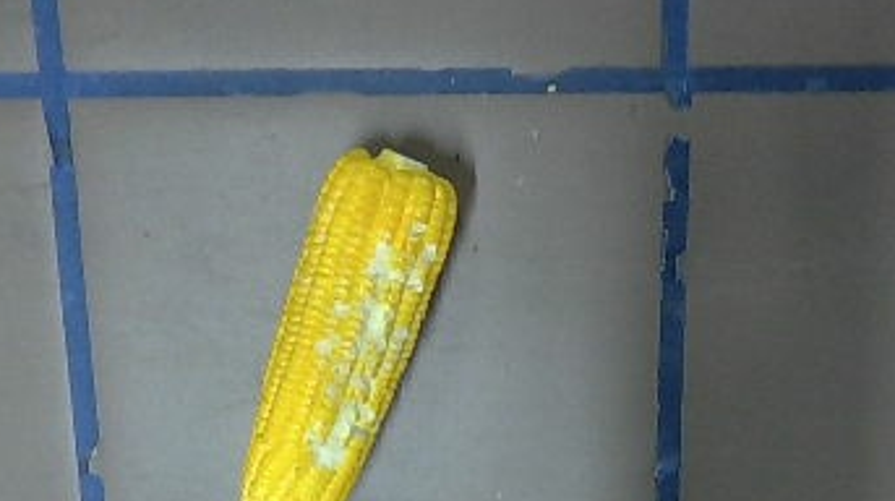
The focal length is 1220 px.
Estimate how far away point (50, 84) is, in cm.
46.7
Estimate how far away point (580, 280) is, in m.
0.49
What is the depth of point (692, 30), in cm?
45.6
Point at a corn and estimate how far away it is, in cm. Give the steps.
Location: (382, 228)
Edge pixels: (271, 355), (393, 393)
Span in pixels = sqrt((393 - 271)**2 + (393 - 355)**2) = 128 px
Physical span ~ 4.9 cm
Distance from the camera = focal length * physical span / span in pixels = 1220 * 4.9 / 128 = 46.7 cm
